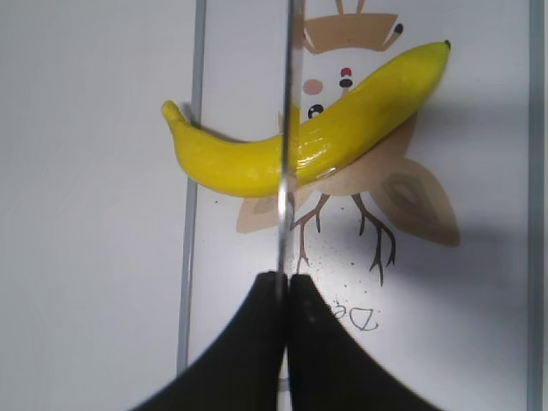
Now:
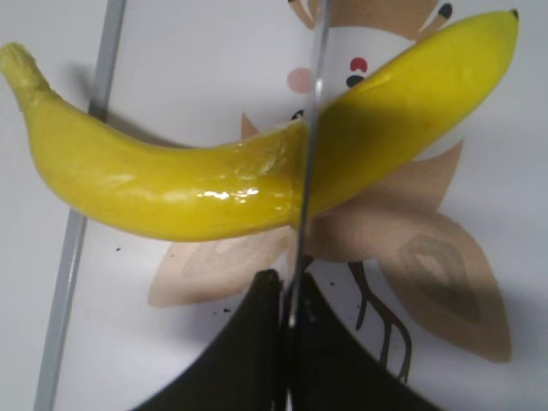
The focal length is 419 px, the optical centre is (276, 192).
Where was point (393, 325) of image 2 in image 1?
[382, 230]
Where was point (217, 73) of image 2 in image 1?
[261, 91]
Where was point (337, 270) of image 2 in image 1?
[345, 200]
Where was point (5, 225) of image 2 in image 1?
[156, 196]
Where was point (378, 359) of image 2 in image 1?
[374, 251]
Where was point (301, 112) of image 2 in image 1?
[314, 107]
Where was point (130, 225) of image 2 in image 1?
[222, 183]
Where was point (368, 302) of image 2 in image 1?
[365, 217]
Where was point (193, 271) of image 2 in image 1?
[260, 209]
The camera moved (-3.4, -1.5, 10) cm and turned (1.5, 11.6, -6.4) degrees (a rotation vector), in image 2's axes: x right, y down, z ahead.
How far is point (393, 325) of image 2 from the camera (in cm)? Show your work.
Match in image 1: (382, 230)
Lens distortion: small
Without the rotation = (382, 230) rotated by (-1.5, -11.6, 6.4) degrees = (290, 246)
Parallax in x = 290 - 393 = -103 px
Pixels from centre = 290 - 276 = 14 px
Depth = (focal length * move right - pixels from centre * move ahead) / parallax = (419 * (-3.4) - 14 * 10) / (-103) = (-1424.6 - 140) / (-103) = -1564.6 / (-103) = 15.2 cm
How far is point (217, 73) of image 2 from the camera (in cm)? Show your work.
Match in image 1: (261, 91)
Lens distortion: small
Without the rotation = (261, 91) rotated by (-1.5, -11.6, 6.4) degrees = (186, 94)
Parallax in x = 186 - 217 = -31 px
Pixels from centre = 186 - 276 = -90 px
Depth = (focal length * move right - pixels from centre * move ahead) / parallax = (419 * (-3.4) - (-90) * 10) / (-31) = (-1424.6 - (-900)) / (-31) = -524.6 / (-31) = 16.9 cm
